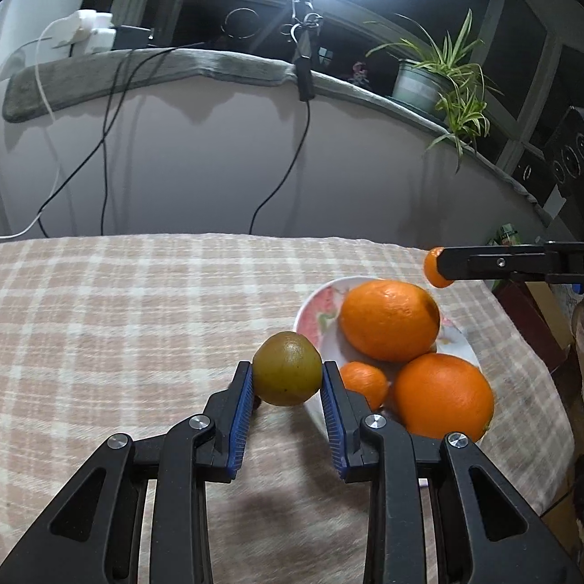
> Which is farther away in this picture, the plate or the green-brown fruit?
the plate
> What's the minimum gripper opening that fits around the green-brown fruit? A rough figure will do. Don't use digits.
twenty-nine millimetres
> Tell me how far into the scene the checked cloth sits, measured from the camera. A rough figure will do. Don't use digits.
one hundred sixty-two millimetres
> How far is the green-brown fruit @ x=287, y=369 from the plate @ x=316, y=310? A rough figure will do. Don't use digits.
one hundred millimetres
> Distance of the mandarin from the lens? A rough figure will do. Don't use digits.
one hundred forty-six millimetres
